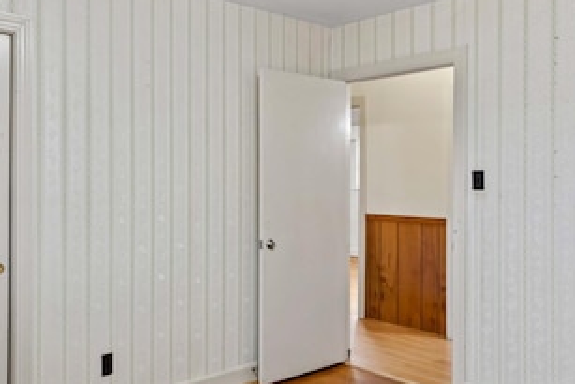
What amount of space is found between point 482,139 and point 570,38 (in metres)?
0.65

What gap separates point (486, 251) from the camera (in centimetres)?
342

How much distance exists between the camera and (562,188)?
3146 millimetres

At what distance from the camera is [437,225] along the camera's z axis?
203 inches

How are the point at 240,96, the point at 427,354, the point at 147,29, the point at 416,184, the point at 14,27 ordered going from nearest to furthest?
the point at 14,27, the point at 147,29, the point at 240,96, the point at 427,354, the point at 416,184

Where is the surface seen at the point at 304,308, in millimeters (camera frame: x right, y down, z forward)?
(84, 742, 3820)

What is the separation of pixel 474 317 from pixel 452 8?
1756 mm

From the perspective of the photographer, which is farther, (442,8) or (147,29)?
(442,8)

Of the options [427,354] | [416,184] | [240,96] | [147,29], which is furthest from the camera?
[416,184]

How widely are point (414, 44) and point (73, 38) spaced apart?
6.78ft

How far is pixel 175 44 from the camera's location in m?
3.12

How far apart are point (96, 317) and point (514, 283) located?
2.20 meters

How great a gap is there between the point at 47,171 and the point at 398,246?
3534 mm

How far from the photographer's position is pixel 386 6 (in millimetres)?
3648

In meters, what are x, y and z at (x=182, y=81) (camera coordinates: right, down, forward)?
(-0.60, -0.62, 3.17)

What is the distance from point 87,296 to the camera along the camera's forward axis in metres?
2.77

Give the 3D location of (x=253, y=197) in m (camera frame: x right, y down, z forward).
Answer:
(-0.23, 0.03, 3.62)

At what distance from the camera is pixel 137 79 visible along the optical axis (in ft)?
9.65

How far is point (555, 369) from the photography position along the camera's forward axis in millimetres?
3206

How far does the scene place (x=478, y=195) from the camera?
3.44m

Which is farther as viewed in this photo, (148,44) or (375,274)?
(375,274)

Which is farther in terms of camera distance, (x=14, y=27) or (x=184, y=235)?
(x=184, y=235)

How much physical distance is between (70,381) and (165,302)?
25.6 inches
